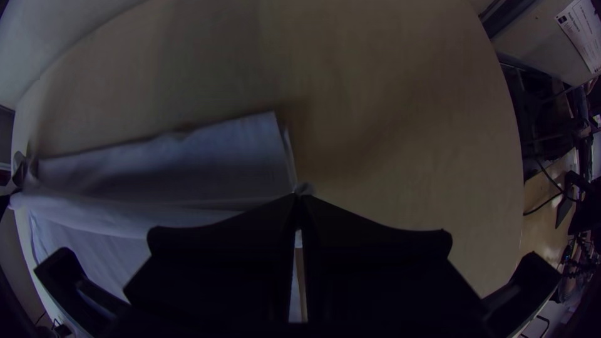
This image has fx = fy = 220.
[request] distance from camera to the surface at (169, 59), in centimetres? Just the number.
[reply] 17.6
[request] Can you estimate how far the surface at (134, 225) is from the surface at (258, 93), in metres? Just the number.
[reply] 0.156
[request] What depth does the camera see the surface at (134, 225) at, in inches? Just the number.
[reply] 5.1
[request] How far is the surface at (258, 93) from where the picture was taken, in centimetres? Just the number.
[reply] 17.1
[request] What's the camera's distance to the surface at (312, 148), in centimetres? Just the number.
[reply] 16.5
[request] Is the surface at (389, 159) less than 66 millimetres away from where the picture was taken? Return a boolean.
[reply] false
